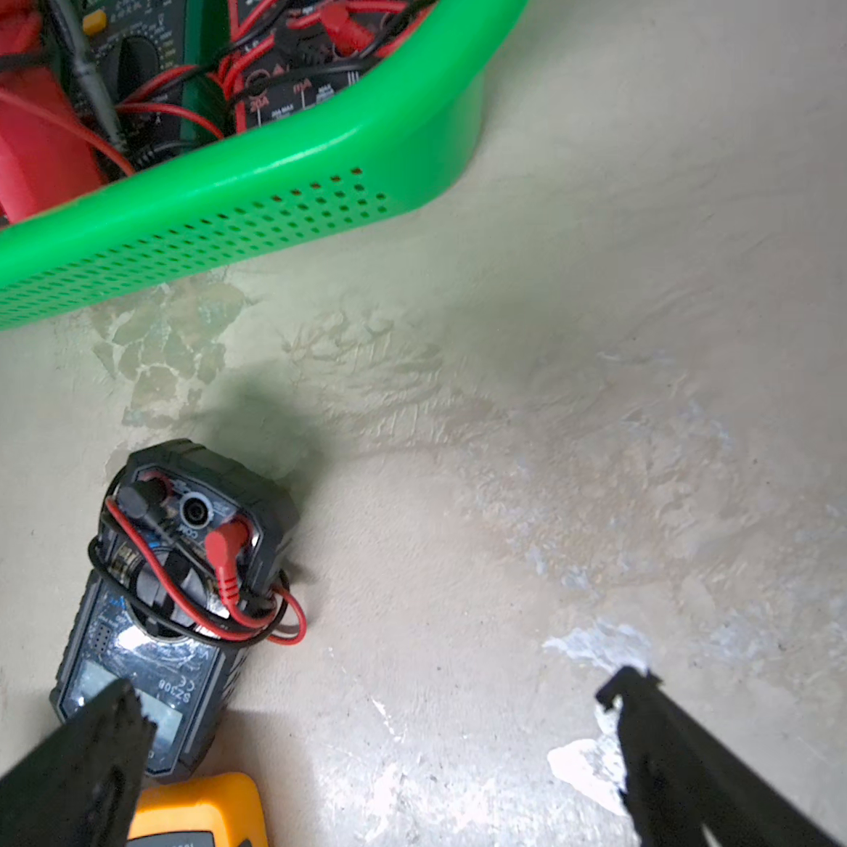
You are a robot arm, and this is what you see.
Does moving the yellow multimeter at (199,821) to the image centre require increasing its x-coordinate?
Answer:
Yes.
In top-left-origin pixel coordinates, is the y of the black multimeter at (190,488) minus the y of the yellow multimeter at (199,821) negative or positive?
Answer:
Negative.
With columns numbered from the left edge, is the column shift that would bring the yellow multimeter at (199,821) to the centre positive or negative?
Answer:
Positive.
